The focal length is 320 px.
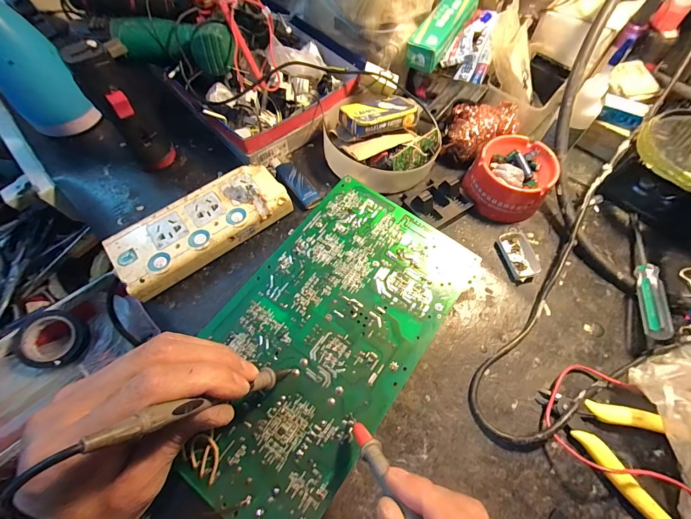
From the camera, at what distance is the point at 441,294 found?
0.915 feet

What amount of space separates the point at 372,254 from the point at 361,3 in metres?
0.28

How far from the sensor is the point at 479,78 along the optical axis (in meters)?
0.36

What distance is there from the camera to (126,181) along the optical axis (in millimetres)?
382

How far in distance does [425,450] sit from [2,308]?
0.55 meters

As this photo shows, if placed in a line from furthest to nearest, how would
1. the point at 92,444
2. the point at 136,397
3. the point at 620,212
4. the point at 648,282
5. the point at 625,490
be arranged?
1. the point at 620,212
2. the point at 648,282
3. the point at 625,490
4. the point at 136,397
5. the point at 92,444

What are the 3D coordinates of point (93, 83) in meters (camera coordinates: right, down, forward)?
(-0.239, -0.167, 0.299)

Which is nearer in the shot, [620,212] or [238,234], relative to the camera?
[238,234]

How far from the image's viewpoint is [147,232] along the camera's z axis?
306mm

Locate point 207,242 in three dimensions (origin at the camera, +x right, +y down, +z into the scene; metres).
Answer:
(-0.133, -0.017, 0.305)

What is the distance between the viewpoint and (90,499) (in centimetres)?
15.0

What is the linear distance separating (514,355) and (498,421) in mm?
59

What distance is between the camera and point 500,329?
29.8cm

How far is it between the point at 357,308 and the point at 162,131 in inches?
12.29

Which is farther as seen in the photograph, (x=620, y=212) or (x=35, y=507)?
(x=620, y=212)

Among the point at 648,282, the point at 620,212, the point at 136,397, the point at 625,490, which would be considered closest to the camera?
the point at 136,397

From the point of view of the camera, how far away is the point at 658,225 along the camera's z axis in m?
0.34

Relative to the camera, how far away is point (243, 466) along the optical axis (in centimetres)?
22.4

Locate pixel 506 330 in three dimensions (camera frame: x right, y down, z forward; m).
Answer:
(0.152, 0.067, 0.297)

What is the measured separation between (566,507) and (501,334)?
131mm

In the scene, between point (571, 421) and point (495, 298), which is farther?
point (495, 298)

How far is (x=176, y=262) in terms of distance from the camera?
0.963ft

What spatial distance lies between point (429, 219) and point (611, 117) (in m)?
0.24
